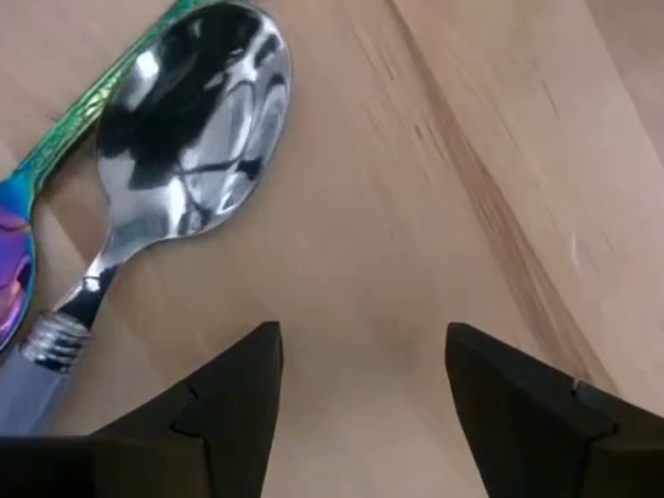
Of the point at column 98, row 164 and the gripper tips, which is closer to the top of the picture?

The point at column 98, row 164.

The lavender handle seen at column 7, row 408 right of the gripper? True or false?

False.

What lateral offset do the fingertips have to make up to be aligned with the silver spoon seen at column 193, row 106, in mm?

Left: 40 mm.

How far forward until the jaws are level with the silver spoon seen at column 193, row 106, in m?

~0.012 m.

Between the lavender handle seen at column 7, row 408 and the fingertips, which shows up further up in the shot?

The fingertips.

